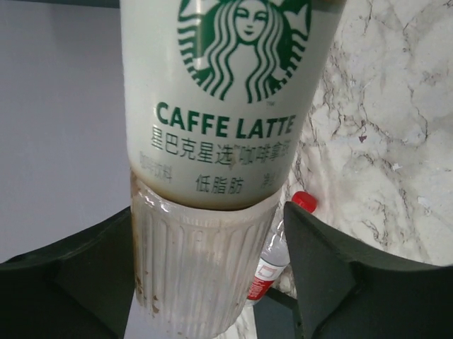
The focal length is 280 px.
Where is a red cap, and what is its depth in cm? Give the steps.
Pixel: (306, 200)
Edges: (294, 193), (315, 207)
Size in pixels = √((315 − 294)² + (207 − 193)²) = 25 px
Actual size ≈ 3.2 cm
Depth = focal length × actual size / size in pixels = 280 × 3.2 / 25 = 35.8 cm
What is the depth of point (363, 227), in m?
0.324
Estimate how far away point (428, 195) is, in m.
0.263
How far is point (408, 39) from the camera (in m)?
0.254
